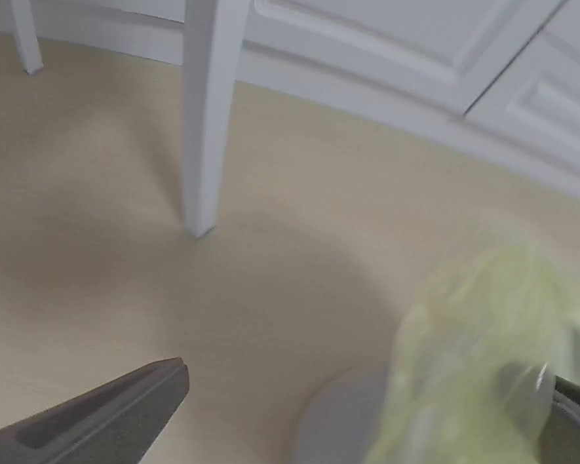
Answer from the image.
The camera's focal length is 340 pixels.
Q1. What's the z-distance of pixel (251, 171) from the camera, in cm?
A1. Roughly 43.8 cm.

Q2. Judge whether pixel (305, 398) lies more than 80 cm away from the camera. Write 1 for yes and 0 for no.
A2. 0

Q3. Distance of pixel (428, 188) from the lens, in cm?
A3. 50.7 cm from the camera.

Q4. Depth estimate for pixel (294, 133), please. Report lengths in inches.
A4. Depth: 19.0 in.

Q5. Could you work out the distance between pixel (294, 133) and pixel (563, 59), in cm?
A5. approx 41.2 cm

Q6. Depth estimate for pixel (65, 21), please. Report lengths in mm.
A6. Somewhere near 408 mm.

